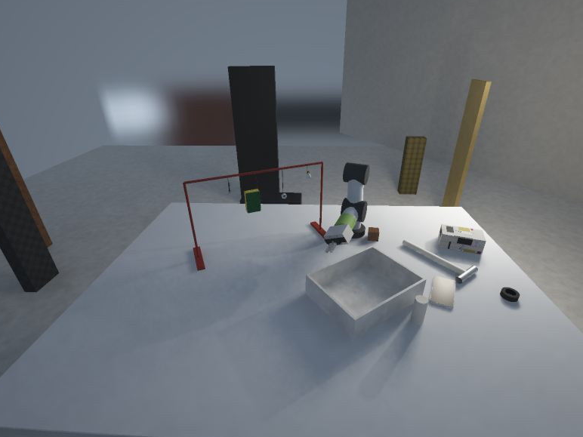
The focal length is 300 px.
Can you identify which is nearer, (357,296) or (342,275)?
(357,296)

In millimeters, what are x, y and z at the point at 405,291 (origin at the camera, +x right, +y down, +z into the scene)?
(359, 230, 950)

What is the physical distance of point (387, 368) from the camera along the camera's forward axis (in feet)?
2.646

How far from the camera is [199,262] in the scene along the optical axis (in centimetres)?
121.8

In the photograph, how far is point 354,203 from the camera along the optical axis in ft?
4.023

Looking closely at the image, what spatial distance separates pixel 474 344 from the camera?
0.867 meters

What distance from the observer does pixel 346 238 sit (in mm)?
1109

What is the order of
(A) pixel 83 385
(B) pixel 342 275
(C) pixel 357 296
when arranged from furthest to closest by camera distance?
1. (B) pixel 342 275
2. (C) pixel 357 296
3. (A) pixel 83 385

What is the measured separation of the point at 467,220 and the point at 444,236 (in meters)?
0.338

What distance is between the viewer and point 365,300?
1.027 m

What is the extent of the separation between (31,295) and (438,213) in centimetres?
275.1

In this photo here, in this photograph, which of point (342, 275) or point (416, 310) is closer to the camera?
point (416, 310)

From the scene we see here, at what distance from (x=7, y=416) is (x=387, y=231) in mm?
1382

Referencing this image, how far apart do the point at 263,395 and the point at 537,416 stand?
0.632 m

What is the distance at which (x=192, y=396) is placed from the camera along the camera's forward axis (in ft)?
2.466

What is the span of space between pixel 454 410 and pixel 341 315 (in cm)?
34.2

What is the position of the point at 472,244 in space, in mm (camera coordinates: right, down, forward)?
(742, 106, 1242)

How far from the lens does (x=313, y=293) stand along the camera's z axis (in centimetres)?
101.7

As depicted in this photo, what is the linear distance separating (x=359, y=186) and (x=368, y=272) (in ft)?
1.130

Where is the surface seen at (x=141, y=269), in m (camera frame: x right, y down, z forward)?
(-0.590, 0.203, 1.201)

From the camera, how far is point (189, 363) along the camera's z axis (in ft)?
2.731

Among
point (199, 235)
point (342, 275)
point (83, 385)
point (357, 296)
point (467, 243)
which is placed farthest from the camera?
point (199, 235)
